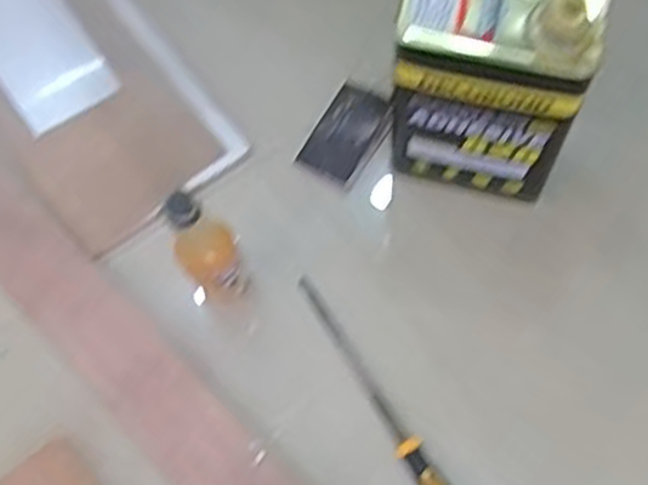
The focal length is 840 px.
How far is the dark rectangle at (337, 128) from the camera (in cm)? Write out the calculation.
Edge pixels: (377, 92), (320, 176)
Real size: about 11.0 cm
Apparent size = sqrt((377 - 320)^2 + (176 - 92)^2) = 102 px
Depth = focal length * real size / apparent size = 840 * 11.0 / 102 = 90.6 cm
